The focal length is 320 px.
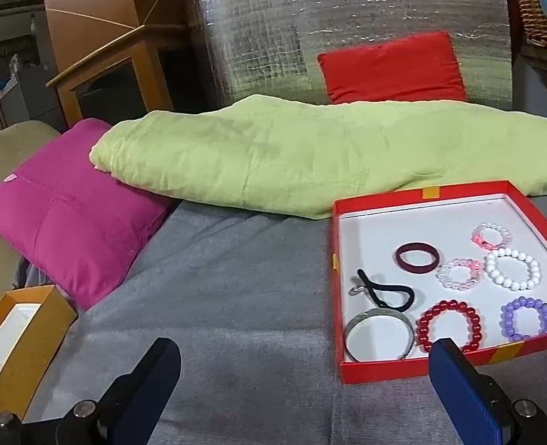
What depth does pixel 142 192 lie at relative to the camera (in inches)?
20.74

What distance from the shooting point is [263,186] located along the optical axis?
455 mm

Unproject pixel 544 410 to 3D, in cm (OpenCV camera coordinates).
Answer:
(20.3, 13.8, 14.6)

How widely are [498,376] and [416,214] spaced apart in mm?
256

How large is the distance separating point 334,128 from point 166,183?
288 millimetres

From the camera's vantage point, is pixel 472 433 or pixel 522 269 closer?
pixel 472 433

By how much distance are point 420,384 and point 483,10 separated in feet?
3.41

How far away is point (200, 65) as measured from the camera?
0.97 m

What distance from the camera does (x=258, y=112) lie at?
69.4 centimetres

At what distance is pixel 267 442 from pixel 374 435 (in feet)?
0.27

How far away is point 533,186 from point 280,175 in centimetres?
38.9

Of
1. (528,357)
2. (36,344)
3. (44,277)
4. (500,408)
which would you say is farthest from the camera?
(44,277)

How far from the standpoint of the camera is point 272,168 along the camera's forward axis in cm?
45.5

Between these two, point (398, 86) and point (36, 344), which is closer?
point (36, 344)

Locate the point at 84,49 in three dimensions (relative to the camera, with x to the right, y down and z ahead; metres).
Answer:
(-0.620, -0.570, 0.801)

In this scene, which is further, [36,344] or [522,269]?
[36,344]

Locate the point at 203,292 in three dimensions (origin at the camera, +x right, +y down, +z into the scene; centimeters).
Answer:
(-8.8, 8.4, 38.4)

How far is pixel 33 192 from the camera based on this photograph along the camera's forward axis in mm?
469

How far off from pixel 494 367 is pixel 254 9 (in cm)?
106.1

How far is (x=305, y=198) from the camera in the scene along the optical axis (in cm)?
45.2

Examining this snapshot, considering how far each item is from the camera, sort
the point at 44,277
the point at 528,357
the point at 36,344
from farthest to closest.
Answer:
the point at 44,277 > the point at 36,344 > the point at 528,357

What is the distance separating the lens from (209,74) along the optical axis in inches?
38.98

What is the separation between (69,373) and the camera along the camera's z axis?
314 millimetres
